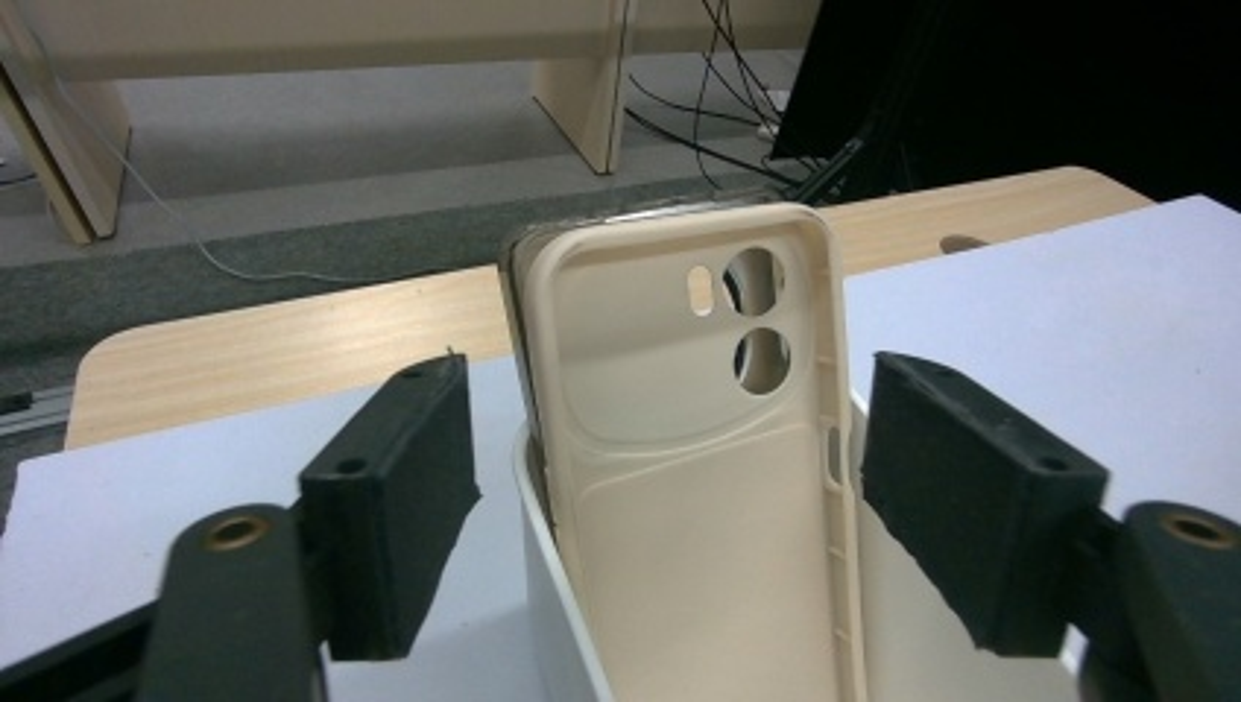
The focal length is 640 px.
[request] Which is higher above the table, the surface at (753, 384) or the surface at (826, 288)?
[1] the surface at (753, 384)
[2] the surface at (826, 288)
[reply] 2
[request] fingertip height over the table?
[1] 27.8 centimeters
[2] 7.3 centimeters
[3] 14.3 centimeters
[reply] 3
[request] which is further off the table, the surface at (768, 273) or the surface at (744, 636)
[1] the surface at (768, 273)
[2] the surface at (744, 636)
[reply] 1
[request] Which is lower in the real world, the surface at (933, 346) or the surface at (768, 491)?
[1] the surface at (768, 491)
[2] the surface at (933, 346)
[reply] 2
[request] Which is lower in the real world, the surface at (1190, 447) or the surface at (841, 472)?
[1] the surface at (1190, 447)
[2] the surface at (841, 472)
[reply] 1
